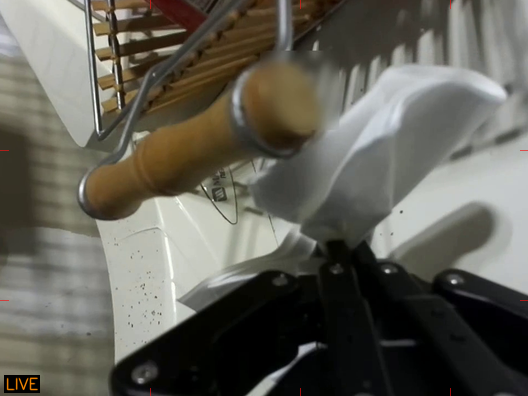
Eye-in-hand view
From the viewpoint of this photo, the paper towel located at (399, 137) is 125 mm away.
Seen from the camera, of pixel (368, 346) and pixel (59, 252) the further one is pixel (59, 252).
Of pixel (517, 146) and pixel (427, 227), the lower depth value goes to pixel (517, 146).
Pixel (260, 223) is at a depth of 285 mm.
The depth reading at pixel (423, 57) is 202 mm.
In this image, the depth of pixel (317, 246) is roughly 156 mm.
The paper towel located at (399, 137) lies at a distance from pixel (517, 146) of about 77 mm.
